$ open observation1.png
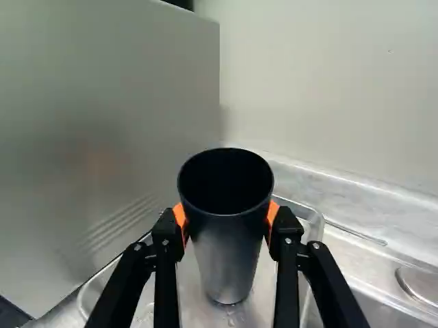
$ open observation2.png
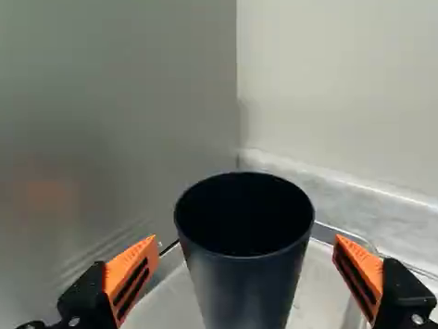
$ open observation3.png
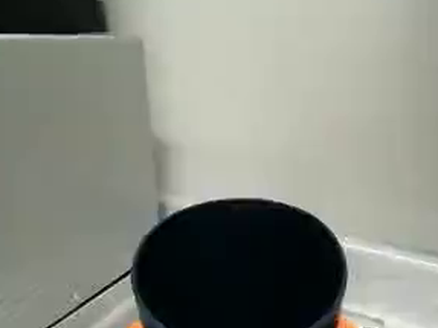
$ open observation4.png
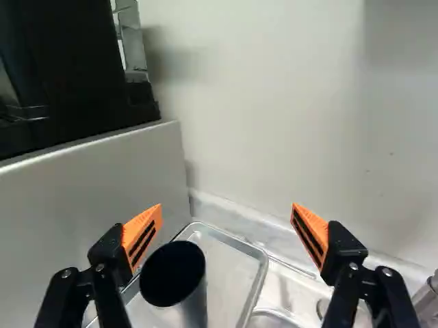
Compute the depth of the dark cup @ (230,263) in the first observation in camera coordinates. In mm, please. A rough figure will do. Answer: about 137 millimeters
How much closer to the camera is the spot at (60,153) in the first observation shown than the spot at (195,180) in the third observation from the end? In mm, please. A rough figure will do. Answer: 157 millimeters
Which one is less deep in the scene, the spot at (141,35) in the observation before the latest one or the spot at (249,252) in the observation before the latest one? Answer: the spot at (249,252) in the observation before the latest one
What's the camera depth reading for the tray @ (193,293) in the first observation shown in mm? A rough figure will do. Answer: about 215 millimeters
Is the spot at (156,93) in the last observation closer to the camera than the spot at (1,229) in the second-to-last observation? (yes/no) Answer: no
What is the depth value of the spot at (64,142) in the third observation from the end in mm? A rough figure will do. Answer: about 177 millimeters
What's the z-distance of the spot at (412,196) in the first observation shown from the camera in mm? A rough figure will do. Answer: about 257 millimeters
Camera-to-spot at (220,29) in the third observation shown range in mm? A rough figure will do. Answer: about 512 millimeters
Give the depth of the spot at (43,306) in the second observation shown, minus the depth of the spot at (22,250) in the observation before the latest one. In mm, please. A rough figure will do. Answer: -179 millimeters
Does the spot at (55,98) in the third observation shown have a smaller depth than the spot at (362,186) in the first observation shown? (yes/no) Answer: no
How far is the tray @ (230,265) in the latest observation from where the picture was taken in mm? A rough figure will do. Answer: about 396 millimeters
